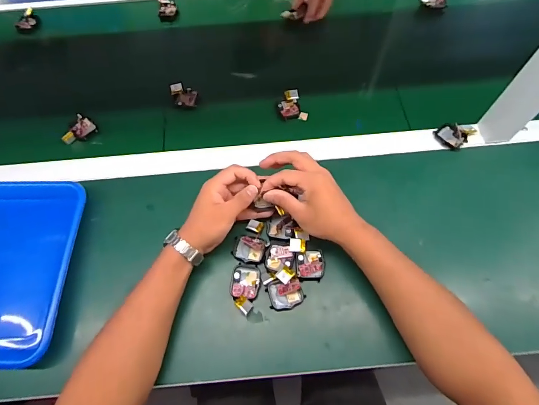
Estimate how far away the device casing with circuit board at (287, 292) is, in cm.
44.6
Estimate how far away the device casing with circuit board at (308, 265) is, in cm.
46.7
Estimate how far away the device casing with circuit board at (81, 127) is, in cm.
56.8
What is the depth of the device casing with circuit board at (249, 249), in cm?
47.5
